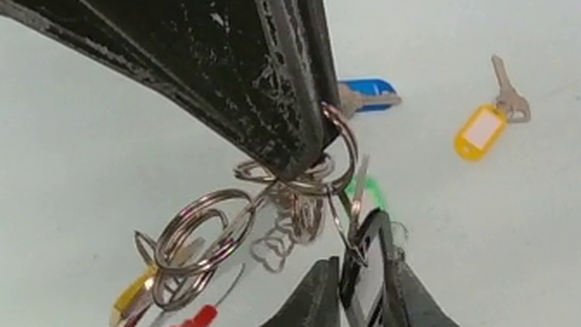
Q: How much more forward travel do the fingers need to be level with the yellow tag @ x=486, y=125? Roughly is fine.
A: roughly 24 cm
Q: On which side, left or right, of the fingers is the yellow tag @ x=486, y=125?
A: right
